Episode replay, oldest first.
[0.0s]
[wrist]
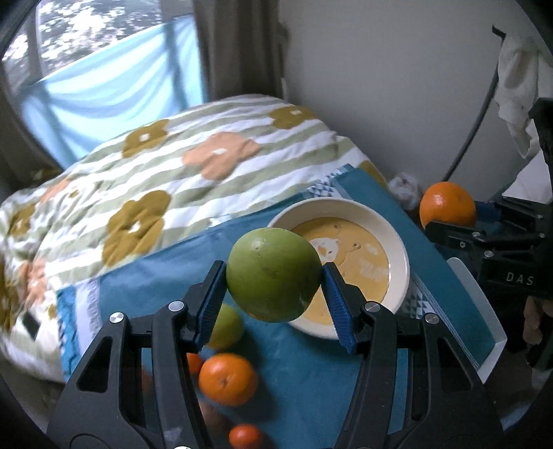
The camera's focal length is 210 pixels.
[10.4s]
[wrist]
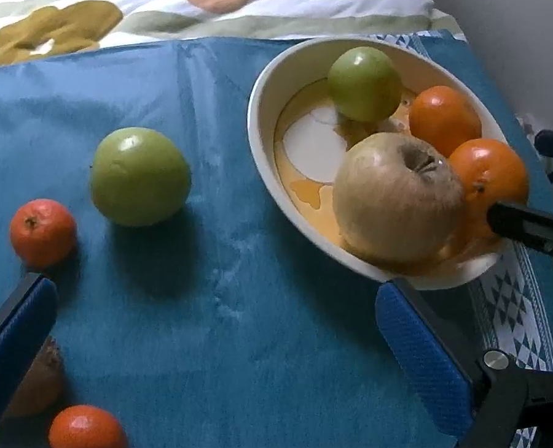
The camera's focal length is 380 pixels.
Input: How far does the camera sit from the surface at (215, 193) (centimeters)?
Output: about 22.5 cm
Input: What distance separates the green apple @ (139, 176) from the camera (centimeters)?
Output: about 17.4 cm
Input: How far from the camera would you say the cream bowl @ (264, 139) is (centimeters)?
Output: about 21.9 cm
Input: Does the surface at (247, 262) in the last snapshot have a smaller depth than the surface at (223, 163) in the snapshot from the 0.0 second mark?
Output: yes
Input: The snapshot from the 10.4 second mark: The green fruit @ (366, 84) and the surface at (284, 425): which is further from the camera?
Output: the green fruit @ (366, 84)
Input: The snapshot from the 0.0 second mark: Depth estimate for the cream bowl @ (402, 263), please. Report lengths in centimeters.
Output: about 24.1 cm
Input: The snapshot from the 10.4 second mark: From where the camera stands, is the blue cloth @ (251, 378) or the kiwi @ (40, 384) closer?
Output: the kiwi
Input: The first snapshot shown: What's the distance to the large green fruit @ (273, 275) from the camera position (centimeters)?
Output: about 9.6 cm
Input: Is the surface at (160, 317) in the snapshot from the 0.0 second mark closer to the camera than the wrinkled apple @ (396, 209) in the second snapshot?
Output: yes
